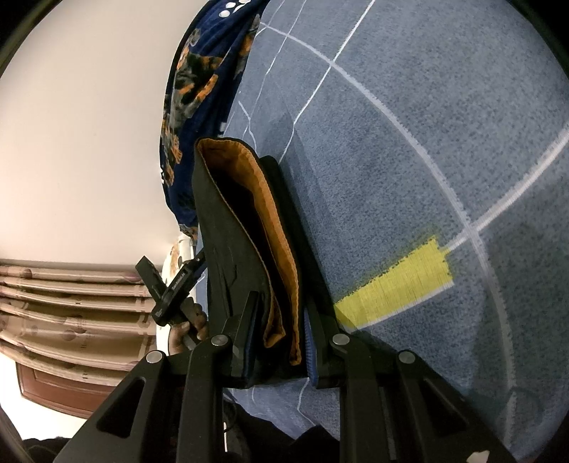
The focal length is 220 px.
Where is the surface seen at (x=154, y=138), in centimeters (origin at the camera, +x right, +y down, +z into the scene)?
(-41.1, -33.1, 55.2)

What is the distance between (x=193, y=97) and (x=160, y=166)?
386mm

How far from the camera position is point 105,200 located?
673 millimetres

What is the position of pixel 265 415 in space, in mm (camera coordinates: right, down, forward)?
(-19, 191, 187)

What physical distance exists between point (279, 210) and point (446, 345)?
11.3 centimetres

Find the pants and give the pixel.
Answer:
(245, 228)

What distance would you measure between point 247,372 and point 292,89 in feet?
0.631

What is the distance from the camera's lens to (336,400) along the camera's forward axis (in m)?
0.094

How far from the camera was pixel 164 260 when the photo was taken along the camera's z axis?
1.138m

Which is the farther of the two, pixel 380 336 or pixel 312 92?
pixel 312 92

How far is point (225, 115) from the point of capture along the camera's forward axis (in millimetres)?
386

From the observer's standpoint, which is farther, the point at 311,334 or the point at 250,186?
the point at 250,186

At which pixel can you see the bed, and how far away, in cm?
(409,150), 6.9 cm

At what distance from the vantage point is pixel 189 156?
0.445 metres

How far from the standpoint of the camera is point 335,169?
11.0 centimetres

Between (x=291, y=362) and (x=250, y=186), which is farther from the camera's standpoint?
(x=250, y=186)

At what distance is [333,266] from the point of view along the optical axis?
0.367 ft

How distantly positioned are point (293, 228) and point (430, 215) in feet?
0.297

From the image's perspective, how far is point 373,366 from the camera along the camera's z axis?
62mm
